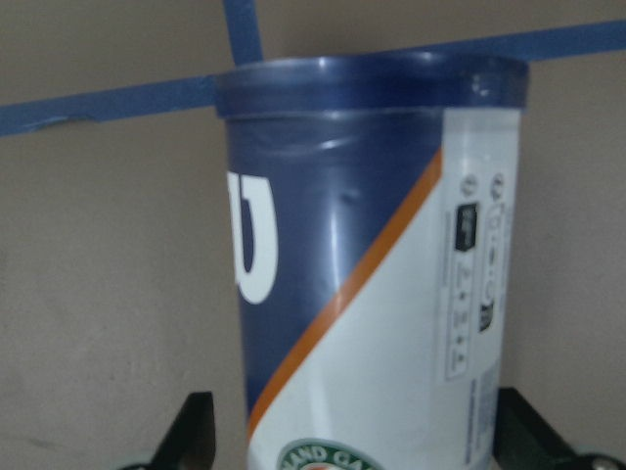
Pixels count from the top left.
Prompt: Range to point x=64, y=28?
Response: 14.4 centimetres

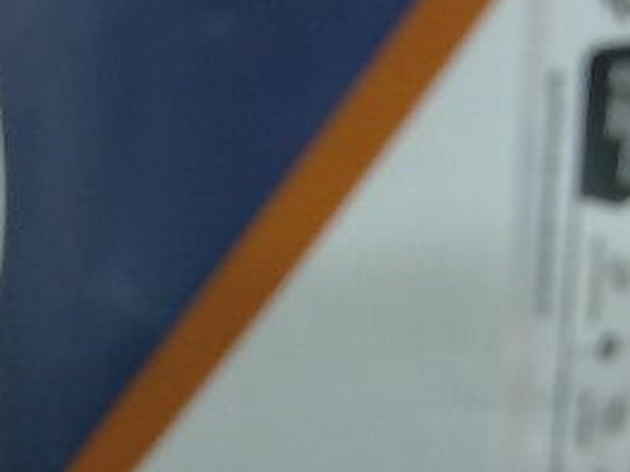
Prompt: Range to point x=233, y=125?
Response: 6.4 centimetres

